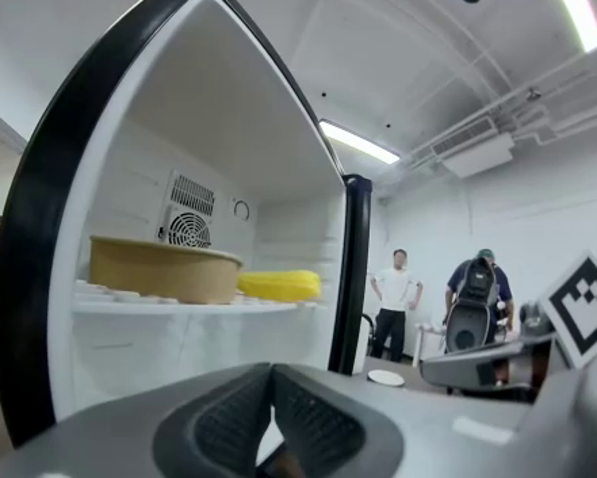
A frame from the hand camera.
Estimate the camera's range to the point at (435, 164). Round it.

3.4 m.

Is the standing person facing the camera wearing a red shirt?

No, the shirt is white.

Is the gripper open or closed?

It looks partly open.

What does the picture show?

A wrist or gripper camera looks into an open fridge holding a tan bowl and a yellow item, with two people standing in a white room behind it.

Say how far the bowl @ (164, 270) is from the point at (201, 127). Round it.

0.2 m.

